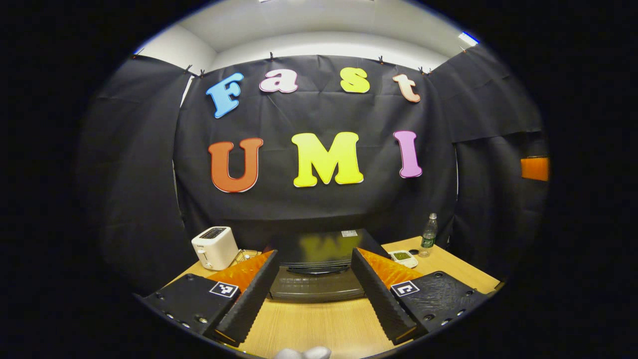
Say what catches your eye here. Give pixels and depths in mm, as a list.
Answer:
- closed oven (319, 269): 277 mm

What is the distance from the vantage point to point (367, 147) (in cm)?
71.6

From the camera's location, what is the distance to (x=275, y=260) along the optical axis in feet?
0.42

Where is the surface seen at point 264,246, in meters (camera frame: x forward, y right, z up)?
(0.666, -0.248, -0.336)

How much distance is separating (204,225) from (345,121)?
94.8cm

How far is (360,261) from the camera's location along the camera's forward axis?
0.12m

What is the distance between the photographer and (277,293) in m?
0.29

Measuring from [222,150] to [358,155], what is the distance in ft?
2.15

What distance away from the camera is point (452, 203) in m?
0.66

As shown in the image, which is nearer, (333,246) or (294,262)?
(294,262)

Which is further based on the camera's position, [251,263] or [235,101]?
[235,101]

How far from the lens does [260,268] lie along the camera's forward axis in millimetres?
100

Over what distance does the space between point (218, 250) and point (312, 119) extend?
741mm

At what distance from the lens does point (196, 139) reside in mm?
633

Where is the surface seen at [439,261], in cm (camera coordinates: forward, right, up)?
(39.4, 46.2, -33.2)

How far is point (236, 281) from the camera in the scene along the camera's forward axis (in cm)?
7.4

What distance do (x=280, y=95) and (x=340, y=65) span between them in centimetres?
44.9
